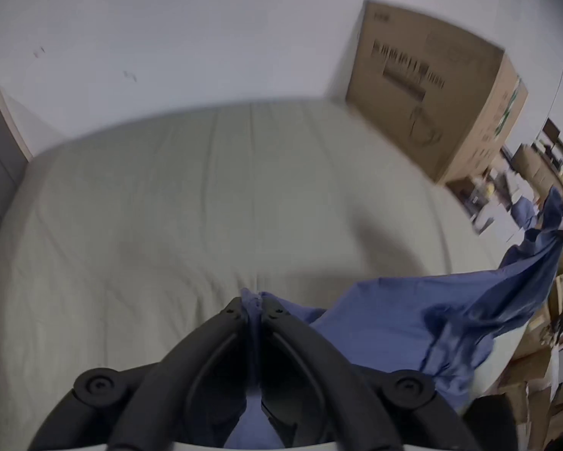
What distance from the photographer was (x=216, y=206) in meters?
0.439

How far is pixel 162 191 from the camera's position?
44.3 cm

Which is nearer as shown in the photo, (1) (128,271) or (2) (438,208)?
(1) (128,271)

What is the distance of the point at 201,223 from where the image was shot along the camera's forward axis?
41.1cm

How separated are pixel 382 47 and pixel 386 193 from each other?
60.5 centimetres

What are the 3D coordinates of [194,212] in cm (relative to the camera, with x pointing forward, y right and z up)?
(42.3, -18.0, 2.5)

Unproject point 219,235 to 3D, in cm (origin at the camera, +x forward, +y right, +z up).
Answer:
(40.2, -11.8, -2.0)

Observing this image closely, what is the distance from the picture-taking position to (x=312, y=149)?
599mm

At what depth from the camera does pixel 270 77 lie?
0.723 metres

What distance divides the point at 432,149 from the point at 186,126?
0.819 metres

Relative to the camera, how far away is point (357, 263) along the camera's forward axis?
40.8 cm

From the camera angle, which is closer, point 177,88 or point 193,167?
point 193,167

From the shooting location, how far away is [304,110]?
0.749 metres

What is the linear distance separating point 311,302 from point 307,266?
0.219 ft

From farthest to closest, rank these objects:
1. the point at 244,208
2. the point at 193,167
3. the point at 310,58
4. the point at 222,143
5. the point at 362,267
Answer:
the point at 310,58, the point at 222,143, the point at 193,167, the point at 244,208, the point at 362,267

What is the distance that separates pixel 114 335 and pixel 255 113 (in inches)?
29.58

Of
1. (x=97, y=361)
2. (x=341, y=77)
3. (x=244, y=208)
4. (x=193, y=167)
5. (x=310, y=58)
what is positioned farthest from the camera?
(x=341, y=77)

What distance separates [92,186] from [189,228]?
339mm

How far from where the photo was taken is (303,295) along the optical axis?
1.181ft

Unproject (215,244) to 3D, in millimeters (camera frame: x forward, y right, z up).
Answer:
(391, -122, -36)

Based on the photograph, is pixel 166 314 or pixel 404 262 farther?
pixel 404 262

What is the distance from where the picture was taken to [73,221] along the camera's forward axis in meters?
0.354

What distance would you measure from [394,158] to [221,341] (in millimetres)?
750
